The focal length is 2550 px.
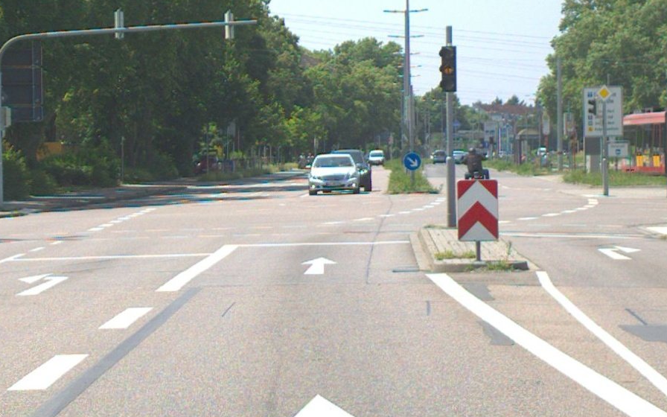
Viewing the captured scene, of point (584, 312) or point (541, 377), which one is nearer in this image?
point (541, 377)

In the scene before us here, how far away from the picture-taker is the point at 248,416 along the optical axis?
49.0 feet

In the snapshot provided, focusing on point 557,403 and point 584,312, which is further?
point 584,312

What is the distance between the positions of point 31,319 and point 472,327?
4.49 metres

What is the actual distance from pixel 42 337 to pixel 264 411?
6.94 metres

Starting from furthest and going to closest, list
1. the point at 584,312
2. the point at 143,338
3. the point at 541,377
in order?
the point at 584,312 > the point at 143,338 > the point at 541,377

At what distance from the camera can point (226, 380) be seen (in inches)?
681

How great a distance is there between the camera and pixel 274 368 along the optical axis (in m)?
18.1

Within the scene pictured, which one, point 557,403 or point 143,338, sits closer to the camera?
point 557,403

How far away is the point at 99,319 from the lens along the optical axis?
953 inches

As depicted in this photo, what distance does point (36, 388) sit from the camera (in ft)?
55.6

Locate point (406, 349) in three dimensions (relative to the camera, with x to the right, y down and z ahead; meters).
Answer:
(0.57, 1.09, 19.98)

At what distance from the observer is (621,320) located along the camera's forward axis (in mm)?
23847

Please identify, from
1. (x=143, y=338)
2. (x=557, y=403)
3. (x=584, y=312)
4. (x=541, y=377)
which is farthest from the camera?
(x=584, y=312)

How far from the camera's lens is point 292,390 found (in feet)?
54.4

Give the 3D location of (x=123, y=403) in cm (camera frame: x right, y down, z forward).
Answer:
(-130, 120, 1577)

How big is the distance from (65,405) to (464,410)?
2.46m

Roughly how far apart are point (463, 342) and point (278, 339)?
1.55 metres

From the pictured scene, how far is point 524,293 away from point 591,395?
37.8ft

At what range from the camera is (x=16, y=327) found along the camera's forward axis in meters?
23.1

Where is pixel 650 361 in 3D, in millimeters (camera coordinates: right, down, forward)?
(2365, 1134, 19133)

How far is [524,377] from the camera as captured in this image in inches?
701

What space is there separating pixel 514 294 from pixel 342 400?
11.6 metres
